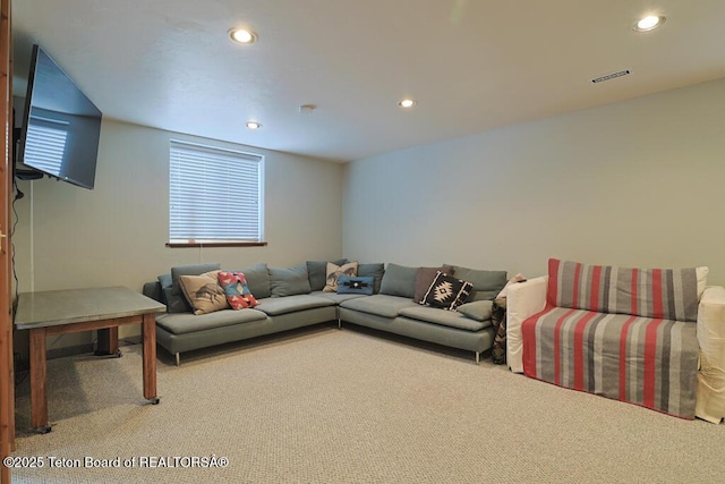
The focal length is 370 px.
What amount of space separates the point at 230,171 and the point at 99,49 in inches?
97.7

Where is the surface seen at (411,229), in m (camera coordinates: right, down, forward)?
(0.68, -0.17, 5.08)

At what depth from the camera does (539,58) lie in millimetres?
2535

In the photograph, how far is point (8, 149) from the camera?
1.65 metres

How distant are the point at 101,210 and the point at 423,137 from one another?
3621 mm

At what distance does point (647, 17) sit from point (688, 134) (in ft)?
4.95

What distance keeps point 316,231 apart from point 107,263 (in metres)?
2.72

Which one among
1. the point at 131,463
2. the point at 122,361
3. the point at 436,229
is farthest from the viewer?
the point at 436,229

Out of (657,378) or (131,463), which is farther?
(657,378)

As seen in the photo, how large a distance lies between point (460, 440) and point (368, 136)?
3.40 meters

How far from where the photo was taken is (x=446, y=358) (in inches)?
140

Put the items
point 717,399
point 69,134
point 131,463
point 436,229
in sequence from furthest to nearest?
1. point 436,229
2. point 69,134
3. point 717,399
4. point 131,463

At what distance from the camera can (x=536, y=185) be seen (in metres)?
3.92

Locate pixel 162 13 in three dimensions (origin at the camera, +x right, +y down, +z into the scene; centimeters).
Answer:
(-109, -125, 202)

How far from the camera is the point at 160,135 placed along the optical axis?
164 inches

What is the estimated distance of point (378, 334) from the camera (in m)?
4.43

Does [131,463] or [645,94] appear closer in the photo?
[131,463]

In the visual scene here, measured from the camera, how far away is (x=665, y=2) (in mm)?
1944

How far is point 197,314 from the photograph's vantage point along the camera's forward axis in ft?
12.1

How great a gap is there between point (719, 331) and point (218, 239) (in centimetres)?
477

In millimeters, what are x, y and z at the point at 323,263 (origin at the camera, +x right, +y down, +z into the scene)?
(-564, 310, 5340)

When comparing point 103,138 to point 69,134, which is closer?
point 69,134

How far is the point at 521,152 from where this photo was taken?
4016 millimetres
